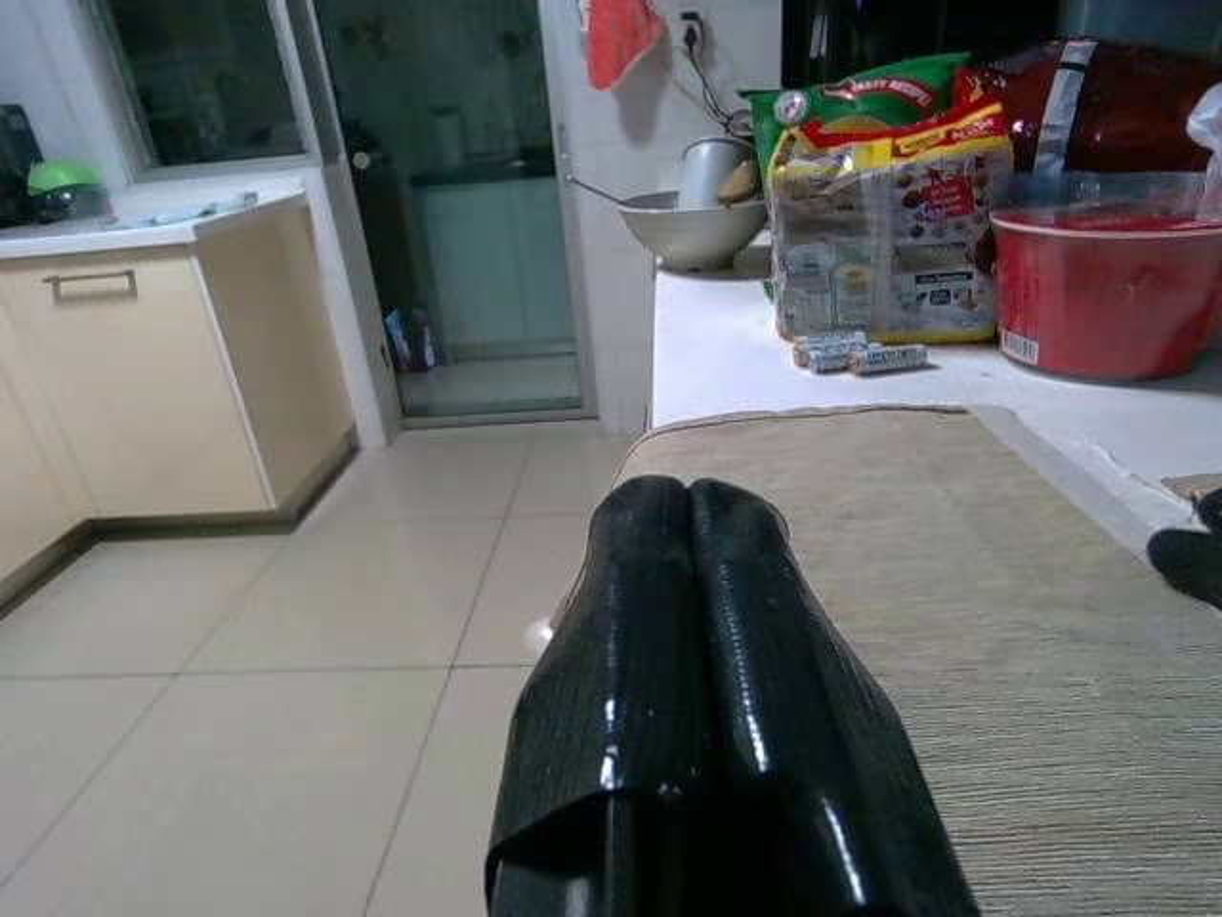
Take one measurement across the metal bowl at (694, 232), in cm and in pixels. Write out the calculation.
Actual size ≈ 12.1 cm
Edge pixels: (629, 226), (752, 238)
Size in pixels = √((752 − 629)² + (238 − 226)²) = 124 px
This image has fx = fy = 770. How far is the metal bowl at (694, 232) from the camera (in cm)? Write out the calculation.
Depth = focal length × actual size / size in pixels = 770 × 12.1 / 124 = 75.1 cm
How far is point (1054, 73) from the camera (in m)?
0.491
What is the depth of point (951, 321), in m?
0.505
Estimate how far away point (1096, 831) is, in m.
0.180
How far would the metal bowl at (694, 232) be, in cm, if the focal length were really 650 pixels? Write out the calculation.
Depth = focal length × actual size / size in pixels = 650 × 12.1 / 124 = 63.4 cm
